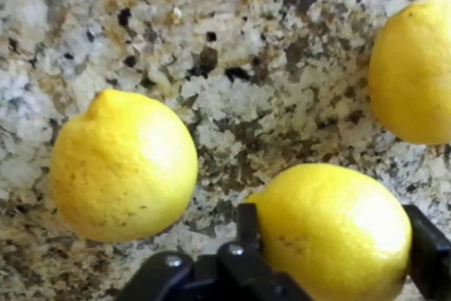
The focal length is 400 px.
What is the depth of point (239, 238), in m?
0.13
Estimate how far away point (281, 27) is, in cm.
19.3
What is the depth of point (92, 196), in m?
0.15
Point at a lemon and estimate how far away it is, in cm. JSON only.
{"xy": [334, 238], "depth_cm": 13.7}
